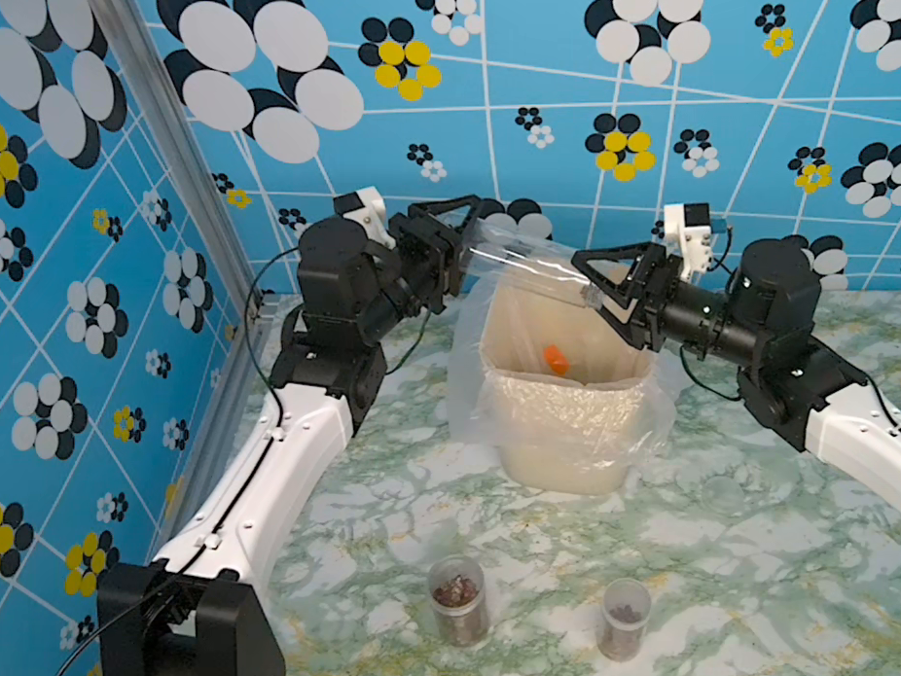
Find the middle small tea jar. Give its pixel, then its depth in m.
(625, 619), 0.770 m
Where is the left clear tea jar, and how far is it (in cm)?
(457, 582), 84.3 cm
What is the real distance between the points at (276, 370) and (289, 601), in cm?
44.0
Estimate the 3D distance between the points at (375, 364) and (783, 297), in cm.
34.7
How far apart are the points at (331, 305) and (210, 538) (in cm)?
20.9
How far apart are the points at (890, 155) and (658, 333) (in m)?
0.61
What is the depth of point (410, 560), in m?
0.94
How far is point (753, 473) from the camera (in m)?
1.02
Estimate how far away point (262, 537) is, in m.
0.48
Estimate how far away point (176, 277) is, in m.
1.06
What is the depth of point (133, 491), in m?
0.94
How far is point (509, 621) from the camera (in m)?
0.89
